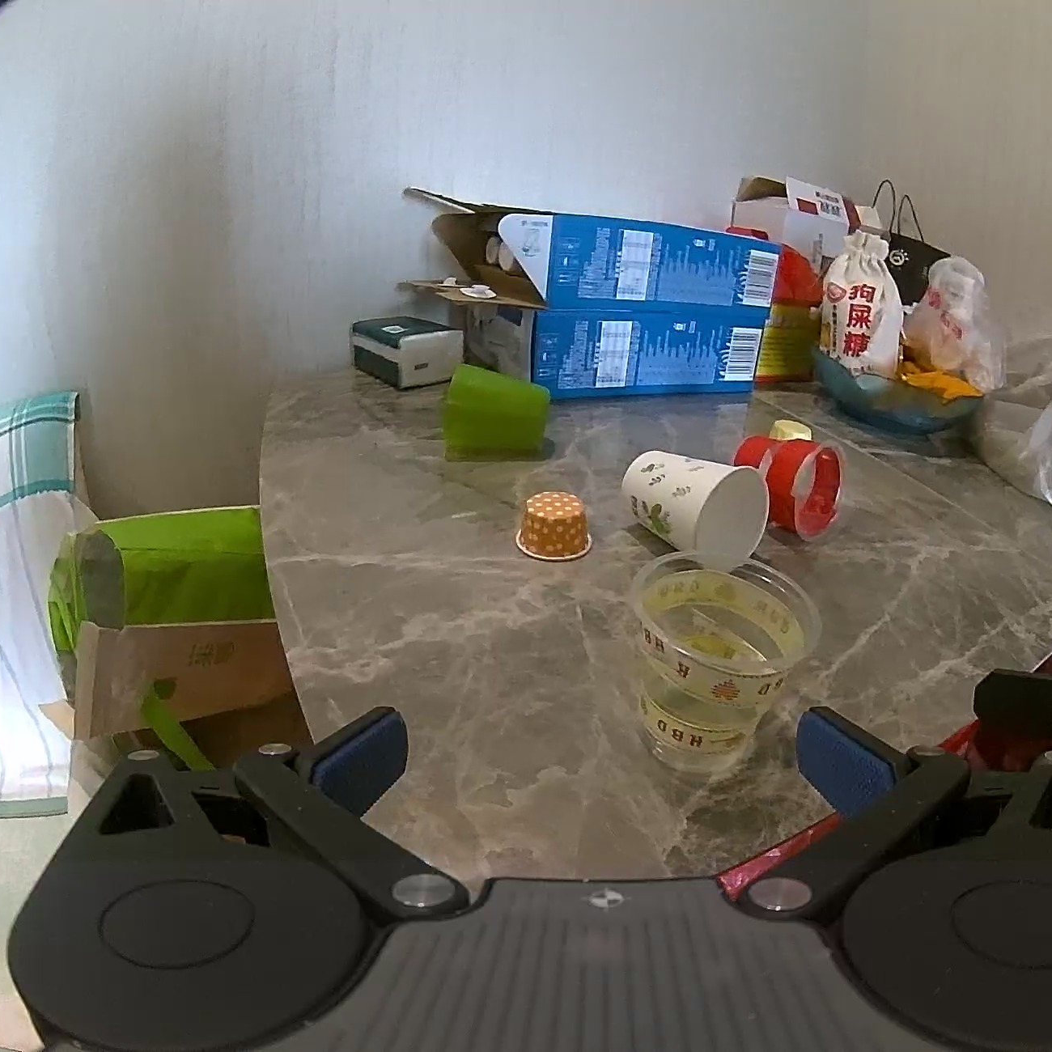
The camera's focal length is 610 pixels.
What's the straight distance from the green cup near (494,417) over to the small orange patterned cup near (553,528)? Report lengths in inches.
6.4 in

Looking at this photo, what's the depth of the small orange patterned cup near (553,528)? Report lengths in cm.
37.2 cm

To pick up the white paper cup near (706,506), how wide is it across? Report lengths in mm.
57 mm

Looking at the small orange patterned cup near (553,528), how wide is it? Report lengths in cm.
4.2 cm

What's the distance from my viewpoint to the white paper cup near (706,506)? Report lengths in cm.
34.5 cm

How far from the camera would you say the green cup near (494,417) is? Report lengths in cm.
48.5 cm

